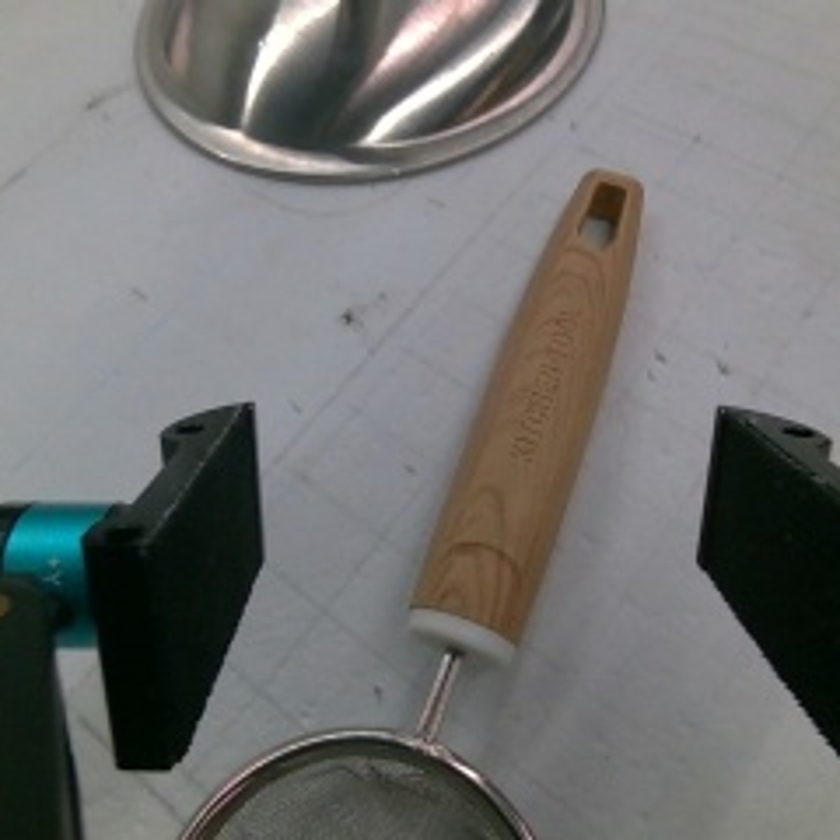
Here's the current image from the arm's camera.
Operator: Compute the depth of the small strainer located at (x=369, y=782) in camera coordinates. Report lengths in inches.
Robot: 6 in
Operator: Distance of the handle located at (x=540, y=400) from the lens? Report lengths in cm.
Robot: 16 cm
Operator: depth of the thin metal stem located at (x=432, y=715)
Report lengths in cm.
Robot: 14 cm
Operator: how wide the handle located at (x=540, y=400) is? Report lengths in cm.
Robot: 2 cm
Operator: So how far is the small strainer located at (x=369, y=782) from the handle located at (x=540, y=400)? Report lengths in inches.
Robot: 3 in
